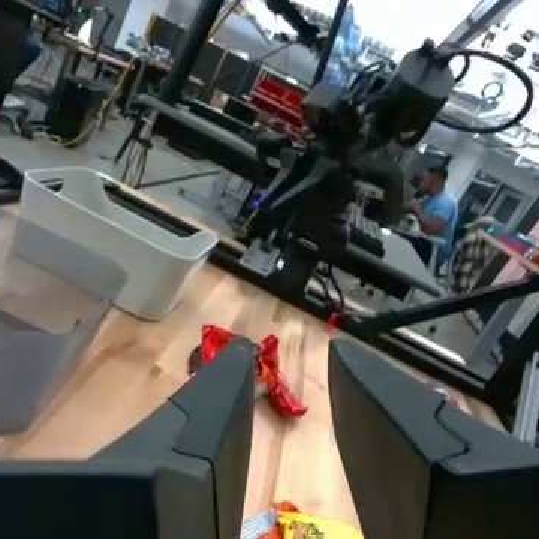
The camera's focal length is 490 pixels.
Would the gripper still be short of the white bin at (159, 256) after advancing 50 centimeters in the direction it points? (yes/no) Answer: No
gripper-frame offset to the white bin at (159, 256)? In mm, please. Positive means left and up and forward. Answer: 96, -86, 343
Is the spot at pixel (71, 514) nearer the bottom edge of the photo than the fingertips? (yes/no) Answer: Yes
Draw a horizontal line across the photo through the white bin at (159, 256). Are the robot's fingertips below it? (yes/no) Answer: Yes
